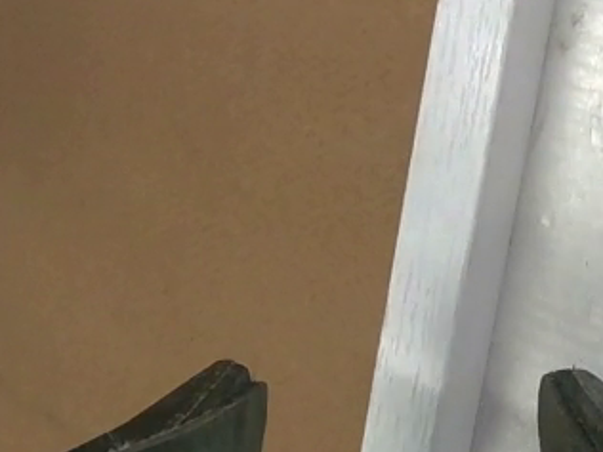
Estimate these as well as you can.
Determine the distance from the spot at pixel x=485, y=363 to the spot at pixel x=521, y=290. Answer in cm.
Approximately 2.0 cm.
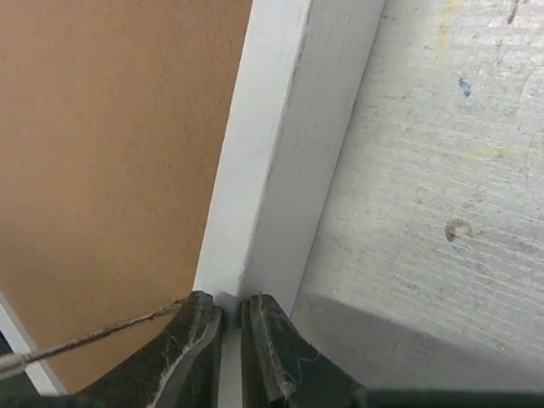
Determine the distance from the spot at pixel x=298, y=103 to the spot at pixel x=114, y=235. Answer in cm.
Approximately 10.9 cm.
